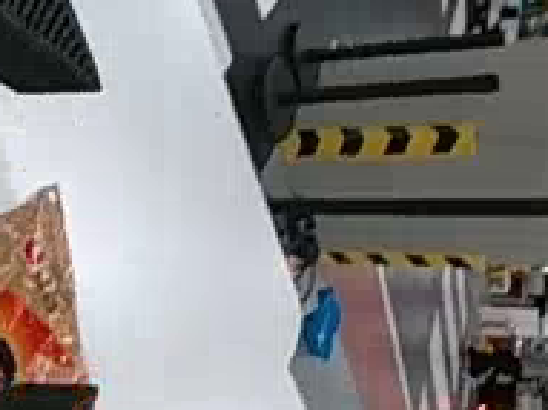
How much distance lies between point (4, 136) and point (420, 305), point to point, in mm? It's about 5503 mm.
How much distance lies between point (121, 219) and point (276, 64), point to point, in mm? It's about 2126 mm.
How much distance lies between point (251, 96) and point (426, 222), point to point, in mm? It's about 932 mm.
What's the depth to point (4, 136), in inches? The depth is 15.0 in.
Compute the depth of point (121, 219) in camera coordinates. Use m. Its depth is about 0.476 m.
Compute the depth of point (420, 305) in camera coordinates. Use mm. The camera is 5586 mm from point (420, 305).
